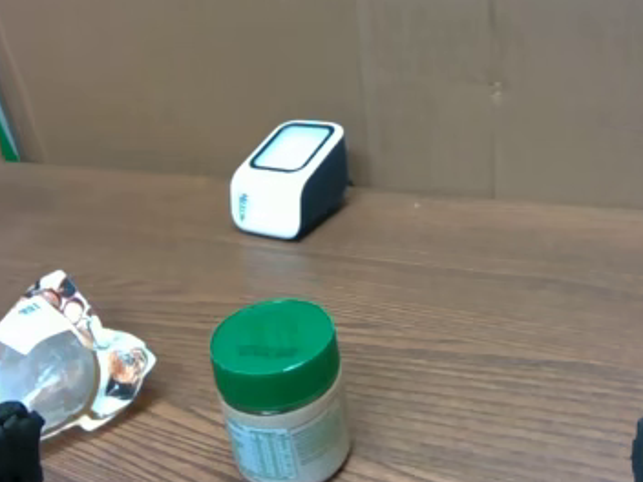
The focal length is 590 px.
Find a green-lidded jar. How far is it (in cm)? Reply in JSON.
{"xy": [273, 342], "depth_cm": 30.5}
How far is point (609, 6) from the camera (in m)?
0.53
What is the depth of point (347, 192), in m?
0.71
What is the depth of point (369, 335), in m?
0.44
